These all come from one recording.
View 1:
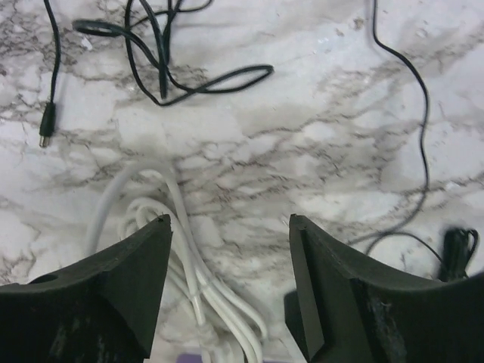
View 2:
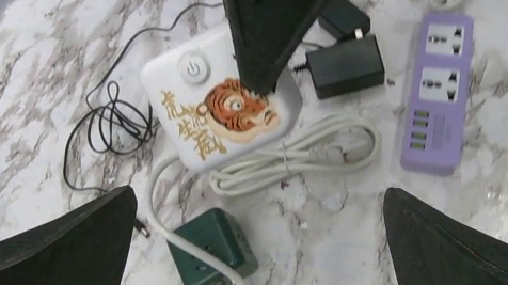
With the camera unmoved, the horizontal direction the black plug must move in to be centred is left.
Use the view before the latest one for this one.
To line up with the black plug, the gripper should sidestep left.
